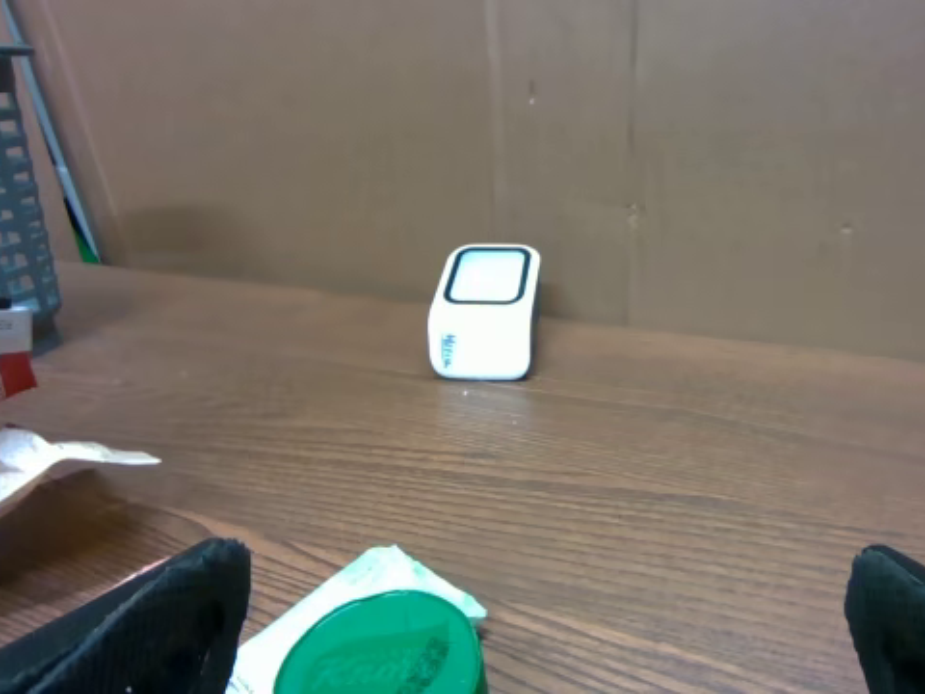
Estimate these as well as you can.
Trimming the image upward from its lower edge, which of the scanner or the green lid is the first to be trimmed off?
the green lid
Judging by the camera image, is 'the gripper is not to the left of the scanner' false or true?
true
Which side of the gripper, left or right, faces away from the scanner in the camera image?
right
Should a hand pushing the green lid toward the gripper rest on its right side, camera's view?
no
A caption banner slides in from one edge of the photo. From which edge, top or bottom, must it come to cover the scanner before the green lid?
top
